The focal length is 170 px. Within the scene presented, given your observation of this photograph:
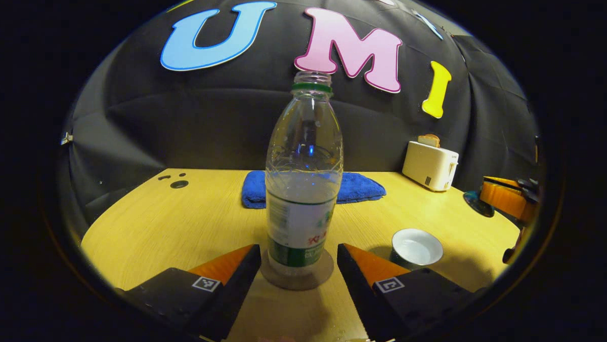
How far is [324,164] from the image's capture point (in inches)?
4.03

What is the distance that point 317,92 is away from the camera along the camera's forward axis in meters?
0.097

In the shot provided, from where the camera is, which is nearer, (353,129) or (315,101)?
(315,101)

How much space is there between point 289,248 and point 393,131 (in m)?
0.516

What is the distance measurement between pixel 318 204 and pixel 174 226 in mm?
261

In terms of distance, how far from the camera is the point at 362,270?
90 millimetres

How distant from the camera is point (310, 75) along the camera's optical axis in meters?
0.092

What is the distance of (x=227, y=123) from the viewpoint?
366 millimetres

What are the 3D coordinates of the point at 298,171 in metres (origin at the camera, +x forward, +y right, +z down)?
(0.102, -0.003, 0.000)

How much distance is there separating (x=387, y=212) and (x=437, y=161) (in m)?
0.289

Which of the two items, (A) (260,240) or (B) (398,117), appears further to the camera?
(B) (398,117)

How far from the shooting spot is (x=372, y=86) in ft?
1.233

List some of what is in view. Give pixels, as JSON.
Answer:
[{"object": "water bottle", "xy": [303, 189]}]

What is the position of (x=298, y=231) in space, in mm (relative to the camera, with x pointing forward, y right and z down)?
(116, -3, 52)

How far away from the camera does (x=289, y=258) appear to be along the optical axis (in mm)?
131

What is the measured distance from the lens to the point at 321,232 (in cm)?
12.4

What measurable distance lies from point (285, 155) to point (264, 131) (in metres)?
0.328

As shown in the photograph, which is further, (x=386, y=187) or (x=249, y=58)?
(x=386, y=187)
